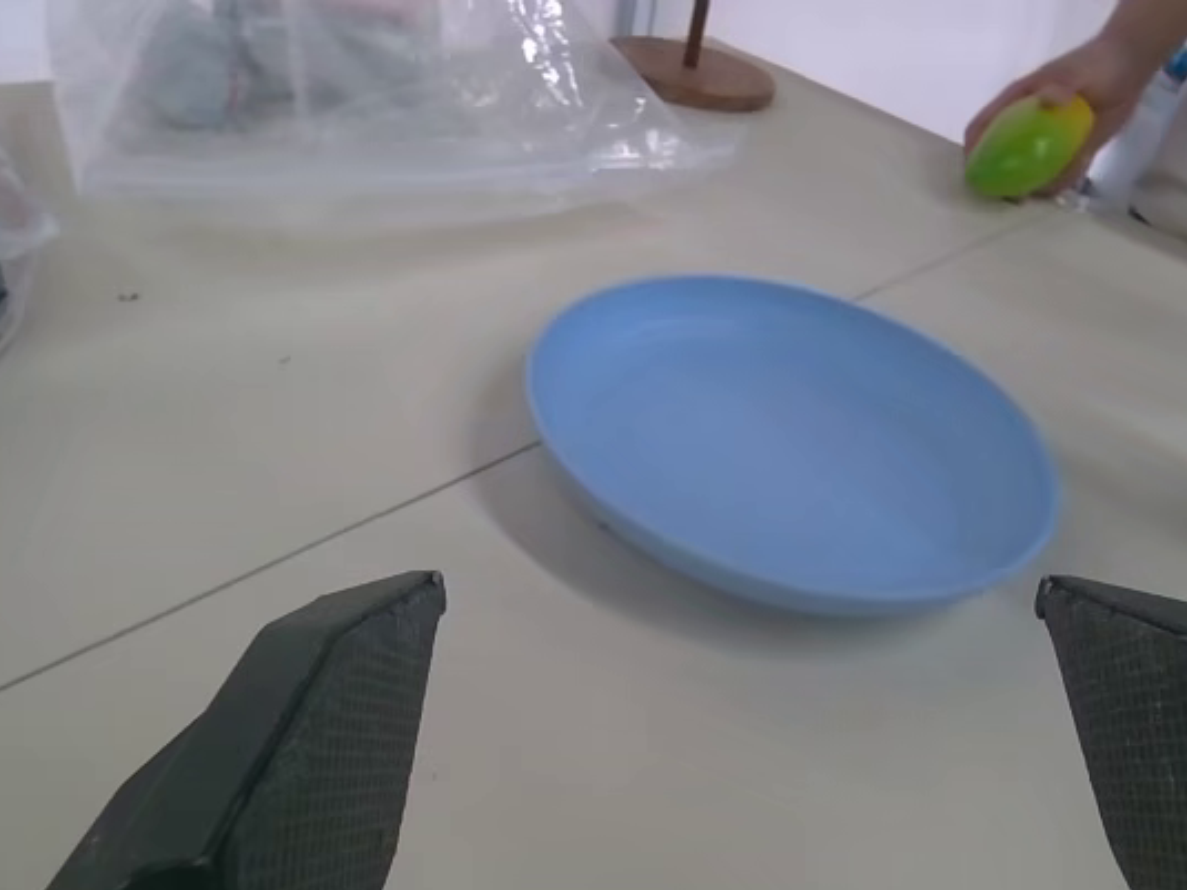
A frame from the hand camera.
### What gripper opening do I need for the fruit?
5.6 centimetres

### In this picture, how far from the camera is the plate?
33.1 centimetres

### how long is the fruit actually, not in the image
9.7 centimetres

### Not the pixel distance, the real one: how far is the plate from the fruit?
40.5 centimetres

